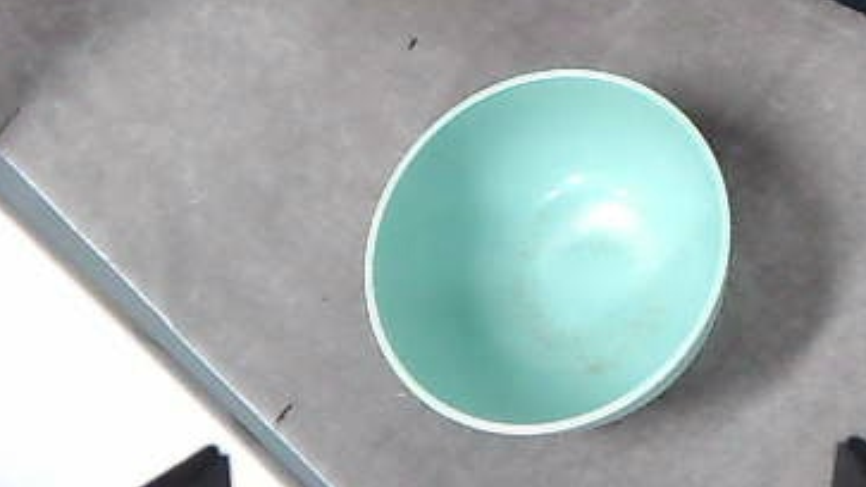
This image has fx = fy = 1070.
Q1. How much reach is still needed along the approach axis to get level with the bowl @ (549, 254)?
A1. 0.248m

